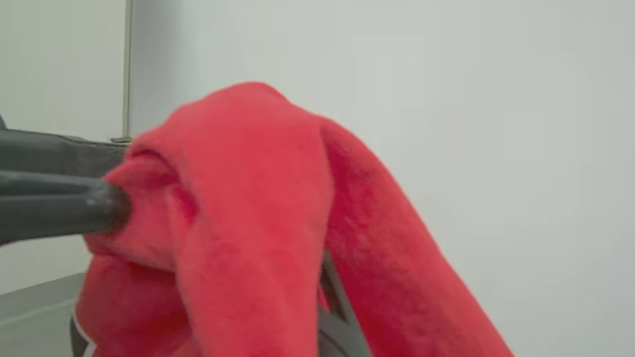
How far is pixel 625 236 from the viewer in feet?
1.478

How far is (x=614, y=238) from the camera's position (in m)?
0.458

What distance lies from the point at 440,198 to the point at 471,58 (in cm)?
18.4

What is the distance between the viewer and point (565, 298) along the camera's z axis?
49.3cm

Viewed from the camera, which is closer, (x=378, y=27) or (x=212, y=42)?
(x=378, y=27)

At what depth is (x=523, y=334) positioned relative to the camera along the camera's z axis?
0.529m

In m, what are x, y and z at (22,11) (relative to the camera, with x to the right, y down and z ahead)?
(-0.357, -0.202, 0.507)

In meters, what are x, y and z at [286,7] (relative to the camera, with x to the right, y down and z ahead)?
(-0.050, -0.260, 0.675)

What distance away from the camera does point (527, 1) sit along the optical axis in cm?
50.9

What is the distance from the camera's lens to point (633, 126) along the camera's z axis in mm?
444

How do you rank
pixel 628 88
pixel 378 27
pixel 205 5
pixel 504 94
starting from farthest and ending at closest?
pixel 205 5, pixel 378 27, pixel 504 94, pixel 628 88

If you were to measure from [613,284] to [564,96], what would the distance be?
21.5 centimetres

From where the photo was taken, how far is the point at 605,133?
46.1cm

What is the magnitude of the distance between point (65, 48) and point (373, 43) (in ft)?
1.388

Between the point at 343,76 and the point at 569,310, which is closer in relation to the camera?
the point at 569,310

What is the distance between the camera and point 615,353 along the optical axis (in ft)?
1.510

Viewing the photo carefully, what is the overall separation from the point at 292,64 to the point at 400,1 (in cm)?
17.8

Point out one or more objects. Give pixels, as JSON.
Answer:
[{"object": "clothing", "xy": [247, 163]}]
